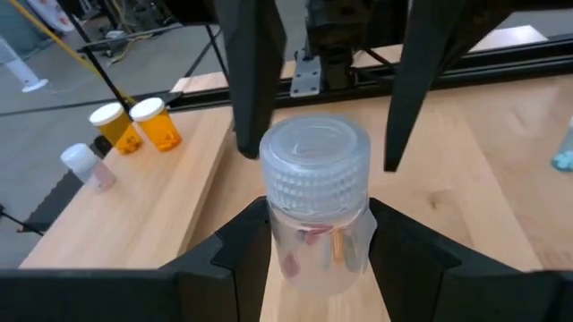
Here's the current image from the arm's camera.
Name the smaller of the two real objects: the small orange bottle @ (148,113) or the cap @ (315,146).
cap
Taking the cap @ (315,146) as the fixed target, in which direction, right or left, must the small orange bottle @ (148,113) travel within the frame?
right
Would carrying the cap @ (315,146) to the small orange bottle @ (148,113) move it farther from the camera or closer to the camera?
farther
